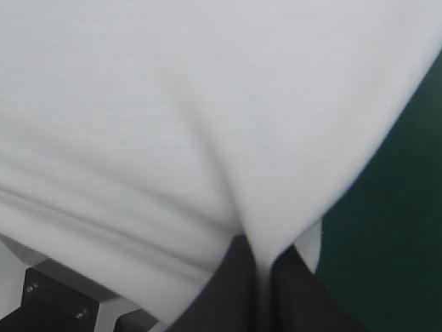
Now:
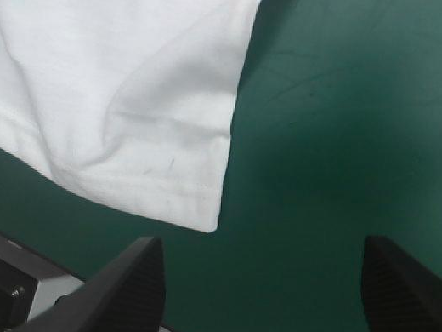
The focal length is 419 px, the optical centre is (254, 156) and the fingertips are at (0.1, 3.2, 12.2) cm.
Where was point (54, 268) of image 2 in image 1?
[113, 292]
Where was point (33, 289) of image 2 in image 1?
[95, 312]
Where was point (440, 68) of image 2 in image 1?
out of view
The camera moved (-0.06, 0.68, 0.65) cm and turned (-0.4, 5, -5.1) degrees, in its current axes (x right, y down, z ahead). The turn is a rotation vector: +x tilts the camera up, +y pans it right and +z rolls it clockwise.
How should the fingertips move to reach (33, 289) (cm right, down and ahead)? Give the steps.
Match in image 1: (95, 312)
Lens distortion: small
Without the rotation = (95, 312) rotated by (0.4, -5, 5.1) degrees = (38, 298)
Parallax in y = 298 - 289 = 9 px, too small to triangulate
Depth ~ 24.6 cm
Right of the camera ~ -12.8 cm
Down from the camera ~ 7.7 cm
From the fingertips = (right, down, depth) - fingertips = (-12.8, 7.7, 24.6) - (0.1, 3.2, 12.2) = (-12.9, 4.5, 12.4) cm
Would closing now pinch that exact spot? no
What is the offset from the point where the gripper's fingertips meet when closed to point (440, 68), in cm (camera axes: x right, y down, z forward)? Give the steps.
Match in image 1: out of view, so can't triangulate
Depth ~ 16.7 cm
Right of the camera = (x - centre x) * depth / focal length = (440 - 254) * 16.7 / 419 = 7.4 cm
Down from the camera = (y - centre y) * depth / focal length = (68 - 156) * 16.7 / 419 = -3.5 cm
From the fingertips = (right, down, depth) - fingertips = (7.4, -3.5, 16.7) - (0.1, 3.2, 12.2) = (7.3, -6.7, 4.5) cm
Would closing now pinch that exact spot? no
